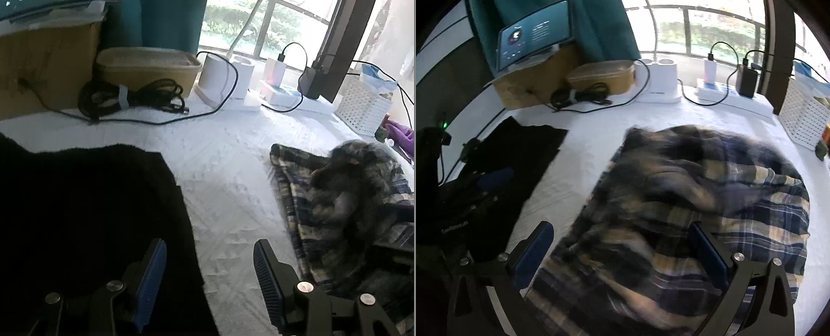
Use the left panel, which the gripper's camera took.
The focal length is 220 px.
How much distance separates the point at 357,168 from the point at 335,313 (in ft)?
0.51

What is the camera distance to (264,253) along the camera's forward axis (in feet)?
0.32

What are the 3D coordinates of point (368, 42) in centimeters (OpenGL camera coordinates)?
(161.1, 134.5, -148.4)

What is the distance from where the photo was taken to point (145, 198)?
0.17 metres

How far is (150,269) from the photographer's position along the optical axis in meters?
0.08

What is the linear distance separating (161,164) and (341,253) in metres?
0.19

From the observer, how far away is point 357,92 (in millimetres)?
407

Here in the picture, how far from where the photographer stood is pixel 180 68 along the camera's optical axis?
0.971ft

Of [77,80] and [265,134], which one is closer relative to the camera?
[77,80]

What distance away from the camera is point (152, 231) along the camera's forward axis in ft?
0.50

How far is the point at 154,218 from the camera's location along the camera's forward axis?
6.33 inches

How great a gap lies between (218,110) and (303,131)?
156 mm

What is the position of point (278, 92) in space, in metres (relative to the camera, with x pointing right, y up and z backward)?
(0.141, 0.155, -0.404)

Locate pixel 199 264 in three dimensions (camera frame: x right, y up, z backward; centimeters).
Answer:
(-0.6, -7.1, -15.1)

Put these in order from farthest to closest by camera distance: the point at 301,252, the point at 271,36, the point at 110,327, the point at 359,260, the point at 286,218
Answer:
the point at 271,36
the point at 286,218
the point at 301,252
the point at 359,260
the point at 110,327

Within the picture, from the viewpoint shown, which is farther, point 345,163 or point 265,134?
point 265,134

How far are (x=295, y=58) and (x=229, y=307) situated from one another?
2.52 metres

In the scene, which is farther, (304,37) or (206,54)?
(304,37)

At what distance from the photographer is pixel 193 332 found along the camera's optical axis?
0.351ft

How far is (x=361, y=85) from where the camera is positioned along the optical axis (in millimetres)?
390

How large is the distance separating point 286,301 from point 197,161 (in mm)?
182

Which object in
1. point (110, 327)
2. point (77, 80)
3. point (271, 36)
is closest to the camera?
point (110, 327)

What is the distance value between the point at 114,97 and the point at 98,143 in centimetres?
7.8
